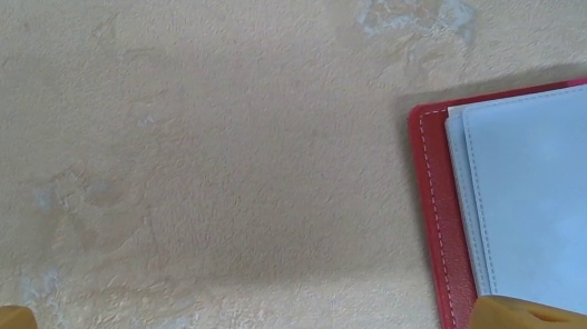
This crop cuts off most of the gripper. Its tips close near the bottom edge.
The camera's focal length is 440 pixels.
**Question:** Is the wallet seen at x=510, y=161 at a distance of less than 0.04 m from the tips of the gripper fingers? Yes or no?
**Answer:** No.

